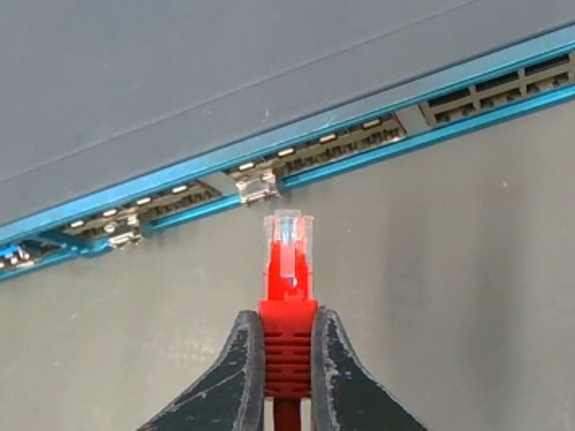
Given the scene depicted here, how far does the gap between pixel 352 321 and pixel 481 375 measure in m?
0.044

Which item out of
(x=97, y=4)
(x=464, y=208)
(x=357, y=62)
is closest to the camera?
(x=357, y=62)

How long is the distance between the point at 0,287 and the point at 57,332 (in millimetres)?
38

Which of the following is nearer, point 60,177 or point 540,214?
point 540,214

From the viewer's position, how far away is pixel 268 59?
191mm

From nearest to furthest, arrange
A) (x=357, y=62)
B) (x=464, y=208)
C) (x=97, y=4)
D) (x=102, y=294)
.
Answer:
(x=357, y=62)
(x=464, y=208)
(x=97, y=4)
(x=102, y=294)

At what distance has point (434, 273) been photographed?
198 mm

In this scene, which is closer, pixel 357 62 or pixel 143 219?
pixel 357 62

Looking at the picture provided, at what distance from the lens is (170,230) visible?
9.49 inches

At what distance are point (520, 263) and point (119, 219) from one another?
135 millimetres

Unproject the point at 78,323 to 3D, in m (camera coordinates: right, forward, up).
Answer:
(-0.081, 0.248, -0.042)

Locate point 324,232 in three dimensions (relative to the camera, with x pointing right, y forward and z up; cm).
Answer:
(1.3, 21.6, -0.6)

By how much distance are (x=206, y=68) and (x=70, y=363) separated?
0.126 m

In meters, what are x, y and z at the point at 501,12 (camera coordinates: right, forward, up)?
(0.056, 0.166, 0.053)

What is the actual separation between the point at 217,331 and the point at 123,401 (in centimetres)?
4.5

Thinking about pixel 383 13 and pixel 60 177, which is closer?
pixel 383 13

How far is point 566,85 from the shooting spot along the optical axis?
18.5 cm

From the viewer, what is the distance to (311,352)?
0.115 m

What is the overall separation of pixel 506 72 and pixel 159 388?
0.511 ft

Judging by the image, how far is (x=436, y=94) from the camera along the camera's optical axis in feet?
0.562

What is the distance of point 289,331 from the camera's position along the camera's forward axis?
0.127m

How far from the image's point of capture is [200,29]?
0.670 feet

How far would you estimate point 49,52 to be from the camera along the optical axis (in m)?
0.229
